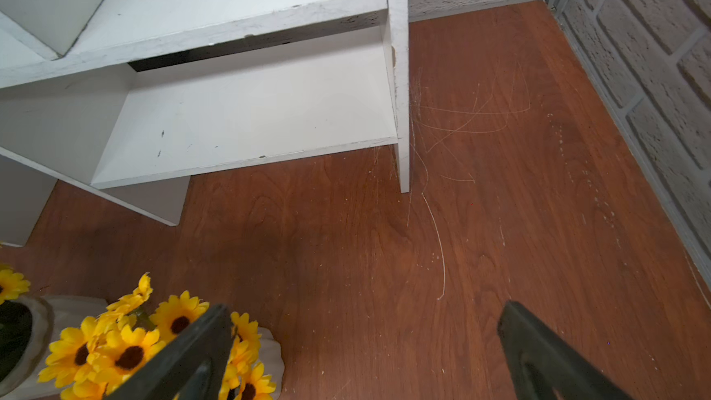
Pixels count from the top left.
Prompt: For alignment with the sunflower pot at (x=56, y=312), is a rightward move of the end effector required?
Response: No

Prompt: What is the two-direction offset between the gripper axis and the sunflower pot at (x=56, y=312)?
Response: Left by 0.332 m; down by 0.171 m

